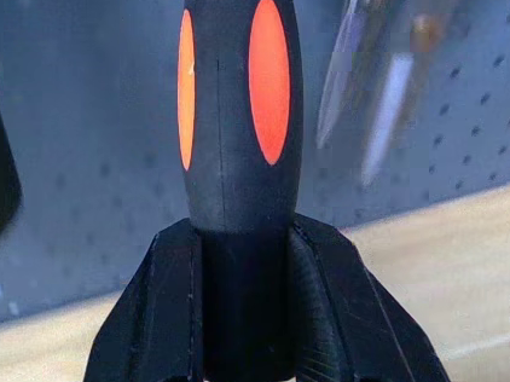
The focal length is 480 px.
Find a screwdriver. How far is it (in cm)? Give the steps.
Position in the image: (241, 115)
Edges: (190, 209), (293, 209)
Span in the image = 293 − 190 = 103 px
Actual span ≈ 1.9 cm
Depth = focal length × actual span / span in the image = 480 × 1.9 / 103 = 8.9 cm
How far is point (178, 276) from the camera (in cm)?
7.4
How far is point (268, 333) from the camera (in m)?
0.085
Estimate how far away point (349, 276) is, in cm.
7.3
